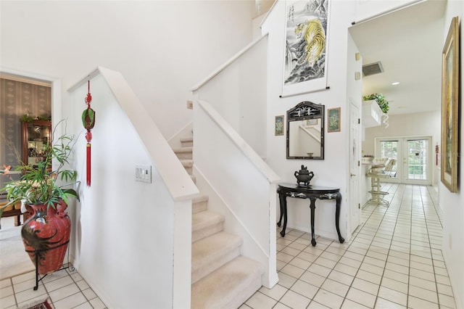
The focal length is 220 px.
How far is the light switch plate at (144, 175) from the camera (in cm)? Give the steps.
Endpoints: (143, 165), (143, 182)
Actual size ≈ 11.7 cm
Size in pixels = 182 − 165 = 17 px
Distance = focal length × actual size / size in pixels = 220 × 11.7 / 17 = 151.4 cm
